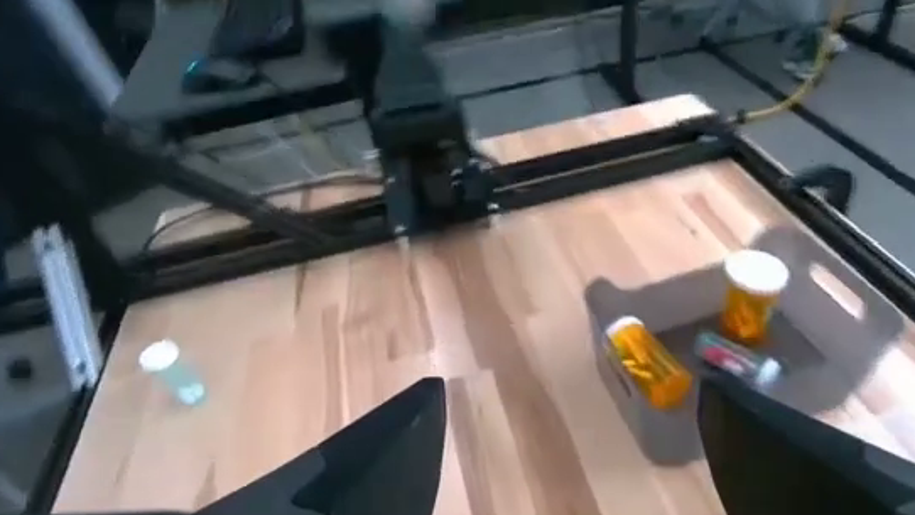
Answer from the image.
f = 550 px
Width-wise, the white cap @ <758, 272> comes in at 4.9 centimeters.
